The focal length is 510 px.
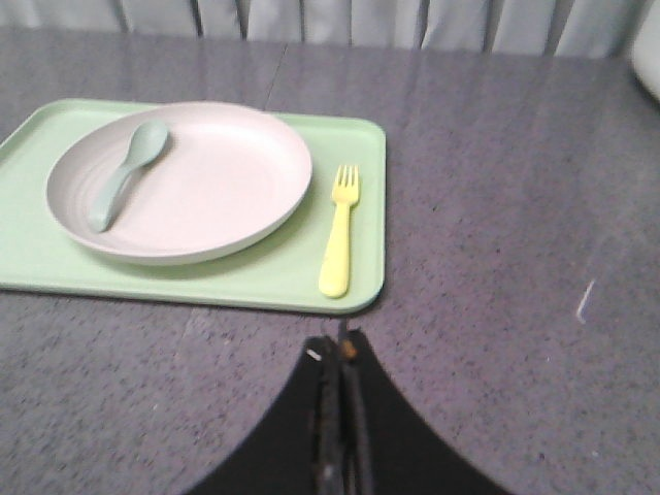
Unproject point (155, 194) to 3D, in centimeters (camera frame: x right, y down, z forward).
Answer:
(-15.7, -3.8, 46.6)

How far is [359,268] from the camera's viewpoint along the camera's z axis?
39.9 centimetres

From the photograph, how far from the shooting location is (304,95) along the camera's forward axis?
0.623 metres

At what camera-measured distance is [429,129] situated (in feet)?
1.856

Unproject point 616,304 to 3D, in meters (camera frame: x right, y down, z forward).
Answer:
(0.214, 0.051, 0.379)

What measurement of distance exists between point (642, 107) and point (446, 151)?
0.267 meters

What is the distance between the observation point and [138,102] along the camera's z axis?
0.605m

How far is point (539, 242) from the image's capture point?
1.406 ft

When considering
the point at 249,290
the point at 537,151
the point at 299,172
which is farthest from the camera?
the point at 537,151

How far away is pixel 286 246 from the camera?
419 millimetres

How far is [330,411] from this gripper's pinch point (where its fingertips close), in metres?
0.033

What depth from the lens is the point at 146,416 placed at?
0.308 meters

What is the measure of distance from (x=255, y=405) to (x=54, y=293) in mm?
183

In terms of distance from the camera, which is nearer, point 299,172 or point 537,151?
point 299,172

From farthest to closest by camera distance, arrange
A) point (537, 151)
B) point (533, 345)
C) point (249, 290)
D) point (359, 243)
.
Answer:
point (537, 151), point (359, 243), point (249, 290), point (533, 345)

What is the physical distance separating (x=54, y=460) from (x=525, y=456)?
266 mm

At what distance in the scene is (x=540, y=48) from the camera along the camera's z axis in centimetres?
70.7

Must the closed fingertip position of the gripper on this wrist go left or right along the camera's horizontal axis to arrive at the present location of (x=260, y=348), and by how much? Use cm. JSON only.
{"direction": "left", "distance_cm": 4.8}

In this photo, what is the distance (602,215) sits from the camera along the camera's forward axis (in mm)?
458

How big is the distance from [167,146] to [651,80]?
1.793 ft

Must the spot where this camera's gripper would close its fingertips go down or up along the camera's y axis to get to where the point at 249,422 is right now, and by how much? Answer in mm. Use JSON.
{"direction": "down", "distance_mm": 80}

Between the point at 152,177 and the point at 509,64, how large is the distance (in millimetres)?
494

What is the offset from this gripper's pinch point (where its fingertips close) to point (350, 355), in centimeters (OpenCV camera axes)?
(0.2, -0.8, -1.6)

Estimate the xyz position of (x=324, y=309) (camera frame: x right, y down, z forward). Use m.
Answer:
(-0.002, 0.053, 0.361)

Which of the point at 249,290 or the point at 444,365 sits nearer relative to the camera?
the point at 444,365

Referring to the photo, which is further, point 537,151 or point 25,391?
point 537,151

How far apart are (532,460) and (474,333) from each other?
9.0cm
